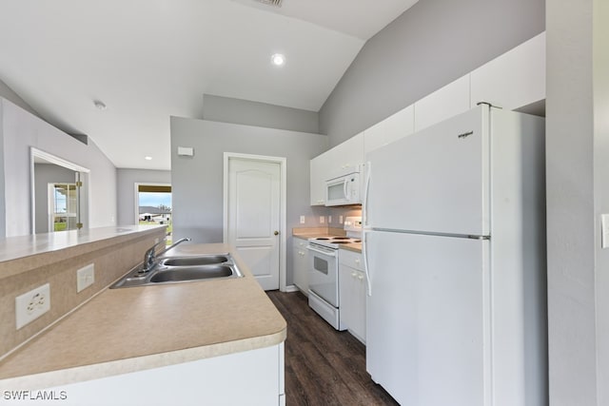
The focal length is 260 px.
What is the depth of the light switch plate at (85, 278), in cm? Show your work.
Endpoints: (93, 263), (77, 292)
Real span ≈ 12.1 cm
Apparent span = √((93 - 77)² + (292 - 263)²) = 33 px
Depth = focal length × real span / apparent span = 260 × 12.1 / 33 = 95.3 cm
